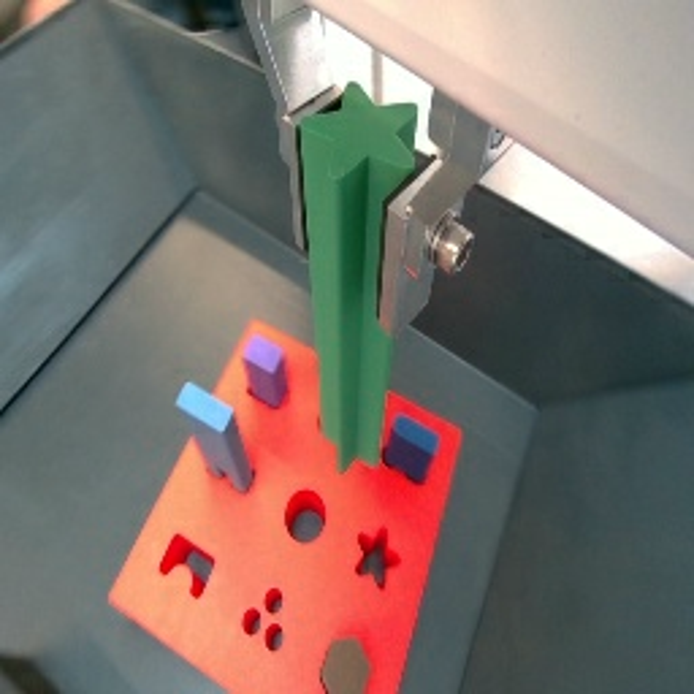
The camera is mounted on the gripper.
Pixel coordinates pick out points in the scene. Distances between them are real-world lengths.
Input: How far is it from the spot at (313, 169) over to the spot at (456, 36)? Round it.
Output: Approx. 6 centimeters
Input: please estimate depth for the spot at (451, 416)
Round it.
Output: Approx. 46 centimeters
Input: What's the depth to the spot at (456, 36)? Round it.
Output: Approx. 7 centimeters
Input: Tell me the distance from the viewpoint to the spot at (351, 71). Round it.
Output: Approx. 48 centimeters
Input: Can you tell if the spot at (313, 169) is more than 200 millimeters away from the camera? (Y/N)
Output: N
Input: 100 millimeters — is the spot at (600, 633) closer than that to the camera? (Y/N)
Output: N
